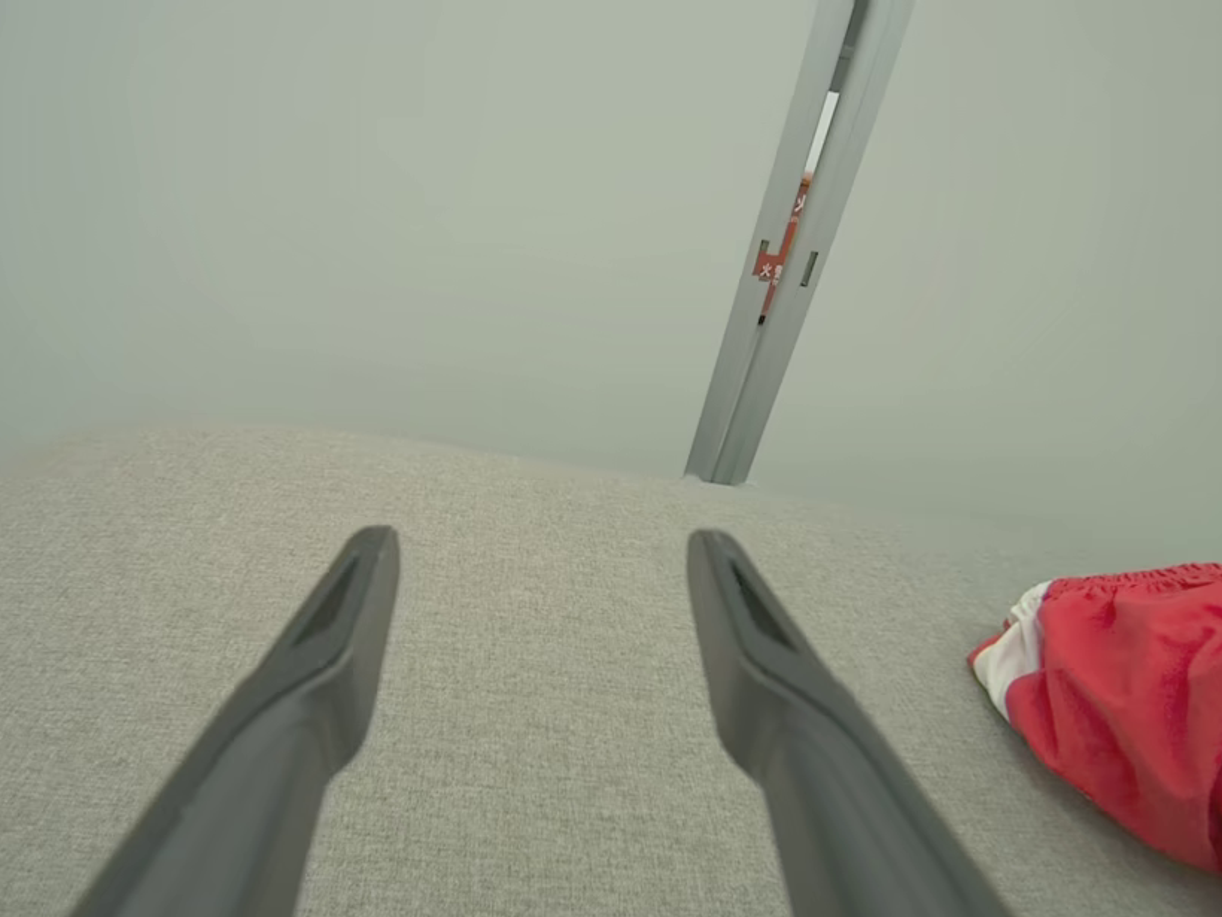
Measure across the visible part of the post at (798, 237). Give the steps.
True span ≈ 8.0 cm
Edges: (754, 225), (830, 247)
Apparent span = √((830 - 754)² + (247 - 225)²) = 79 px
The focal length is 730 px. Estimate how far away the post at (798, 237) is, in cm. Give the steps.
Distance = focal length · true span / apparent span = 730 · 8.0 / 79 = 73.9 cm
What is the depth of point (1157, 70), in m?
0.633
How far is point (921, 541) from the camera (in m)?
0.478
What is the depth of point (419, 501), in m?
0.417
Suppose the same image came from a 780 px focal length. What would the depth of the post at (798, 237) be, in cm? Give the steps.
Distance = focal length · true span / apparent span = 780 · 8.0 / 79 = 79.0 cm
